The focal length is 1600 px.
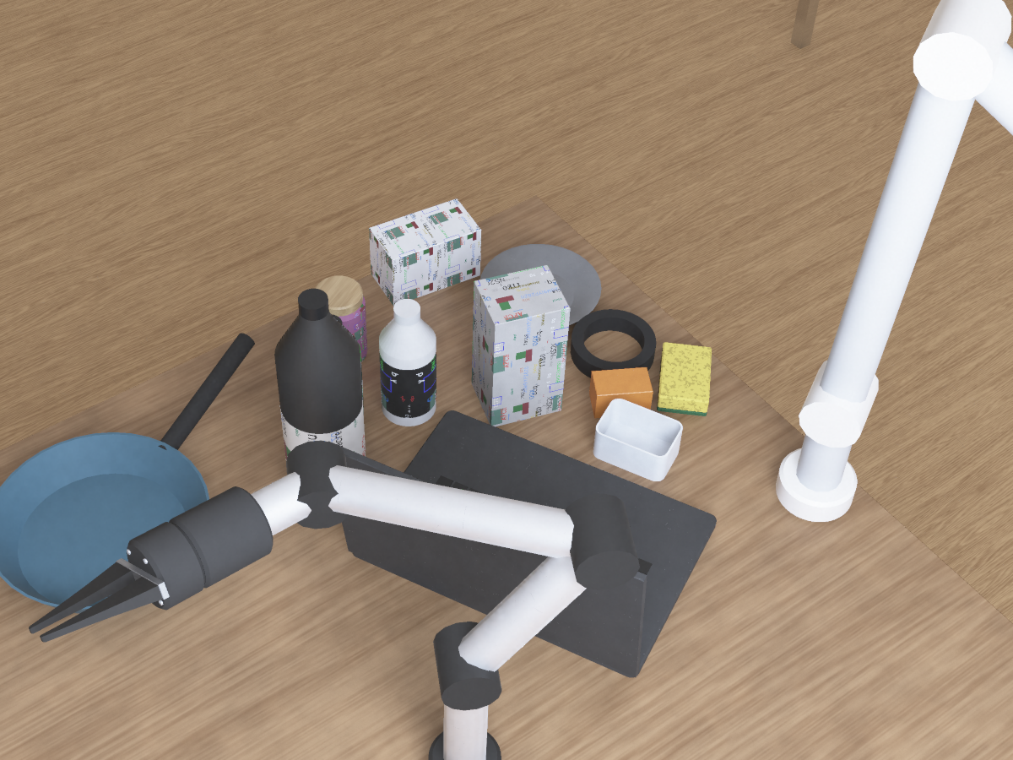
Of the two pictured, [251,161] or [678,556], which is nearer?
[678,556]

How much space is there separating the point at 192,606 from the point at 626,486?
1.648ft

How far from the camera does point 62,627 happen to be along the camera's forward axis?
1.306 m

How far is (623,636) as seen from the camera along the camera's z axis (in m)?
1.601

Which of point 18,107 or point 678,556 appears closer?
point 678,556

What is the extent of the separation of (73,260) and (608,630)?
76.40 inches

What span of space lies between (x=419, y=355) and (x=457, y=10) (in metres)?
2.192

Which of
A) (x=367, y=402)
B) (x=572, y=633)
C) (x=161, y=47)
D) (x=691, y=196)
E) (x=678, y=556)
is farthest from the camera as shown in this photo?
(x=161, y=47)

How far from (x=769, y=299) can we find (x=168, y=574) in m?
2.057

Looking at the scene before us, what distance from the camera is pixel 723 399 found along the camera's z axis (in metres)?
1.940

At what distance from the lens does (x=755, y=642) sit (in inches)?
67.24

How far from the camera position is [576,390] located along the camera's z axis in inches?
76.46

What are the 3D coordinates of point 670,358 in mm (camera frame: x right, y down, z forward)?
(199, -26, 1946)

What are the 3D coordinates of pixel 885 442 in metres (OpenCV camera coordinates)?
(0.701, 0.116, 2.959)

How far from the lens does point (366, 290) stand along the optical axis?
6.715 ft

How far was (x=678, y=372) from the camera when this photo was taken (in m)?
1.930

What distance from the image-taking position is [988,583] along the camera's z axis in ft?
9.032
